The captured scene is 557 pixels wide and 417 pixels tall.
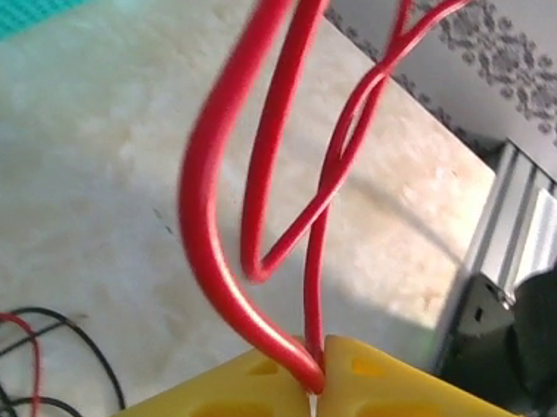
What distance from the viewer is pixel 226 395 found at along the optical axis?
0.245ft

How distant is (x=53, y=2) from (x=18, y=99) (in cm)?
7.1

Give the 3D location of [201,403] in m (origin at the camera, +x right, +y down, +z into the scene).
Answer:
(-0.009, 0.024, 0.074)

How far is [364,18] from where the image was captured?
26.07 inches

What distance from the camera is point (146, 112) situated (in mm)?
441

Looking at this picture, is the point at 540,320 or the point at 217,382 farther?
the point at 540,320

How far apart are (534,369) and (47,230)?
31.7cm

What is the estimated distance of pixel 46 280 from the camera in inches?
13.86

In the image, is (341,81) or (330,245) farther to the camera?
(341,81)

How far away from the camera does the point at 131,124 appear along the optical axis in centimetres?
43.1

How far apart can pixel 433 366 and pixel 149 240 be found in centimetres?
24.2

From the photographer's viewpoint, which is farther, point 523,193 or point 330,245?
point 523,193

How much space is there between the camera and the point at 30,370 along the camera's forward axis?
327mm

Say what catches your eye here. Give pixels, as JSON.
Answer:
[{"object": "red cable", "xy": [217, 173]}]

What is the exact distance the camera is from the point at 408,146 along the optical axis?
57.5 centimetres

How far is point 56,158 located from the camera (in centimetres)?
39.0

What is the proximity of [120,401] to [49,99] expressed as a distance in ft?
0.685

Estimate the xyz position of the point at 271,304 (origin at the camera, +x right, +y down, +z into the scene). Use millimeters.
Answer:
(-4, 67, 416)
